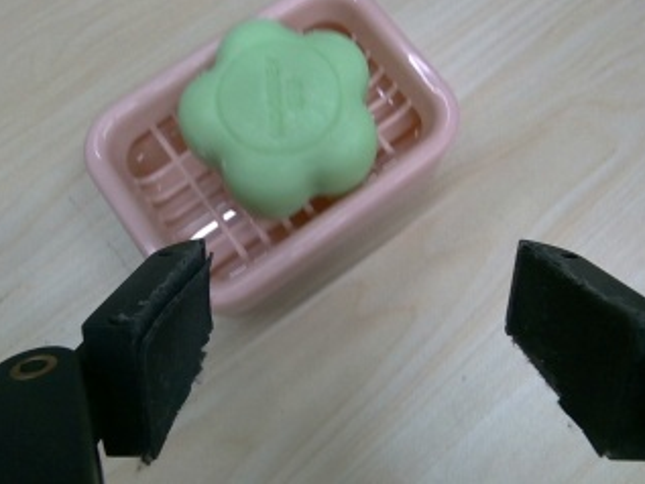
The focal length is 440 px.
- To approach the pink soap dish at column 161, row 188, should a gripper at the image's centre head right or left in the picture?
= left
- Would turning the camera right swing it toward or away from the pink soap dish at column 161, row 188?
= away from
